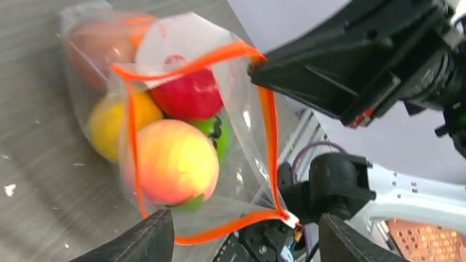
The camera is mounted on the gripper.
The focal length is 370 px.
Would sliding the yellow fruit at (104, 130) a little rightward in the image bring it nearer to the green fruit at (215, 130)?
(A) no
(B) yes

B

From the camera's view, would pushing the green fruit at (215, 130) on its right side make it slide toward the yellow fruit at (104, 130)?
(A) yes
(B) no

A

